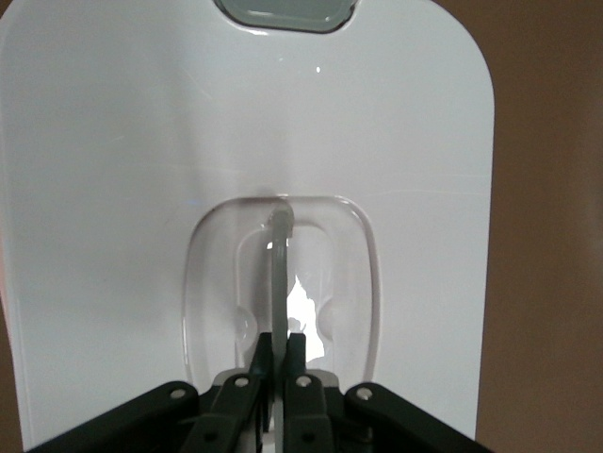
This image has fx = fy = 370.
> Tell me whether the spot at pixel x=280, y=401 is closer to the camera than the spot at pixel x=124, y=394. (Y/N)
Y
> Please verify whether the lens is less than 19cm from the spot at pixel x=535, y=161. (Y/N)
N
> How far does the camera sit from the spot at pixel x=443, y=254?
roughly 21.3cm
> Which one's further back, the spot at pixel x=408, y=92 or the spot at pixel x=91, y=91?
the spot at pixel x=408, y=92
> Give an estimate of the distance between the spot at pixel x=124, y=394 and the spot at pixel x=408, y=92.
roughly 20.9cm
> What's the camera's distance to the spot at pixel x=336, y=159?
roughly 18.9cm
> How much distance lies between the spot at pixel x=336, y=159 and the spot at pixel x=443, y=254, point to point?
roughly 8.5cm
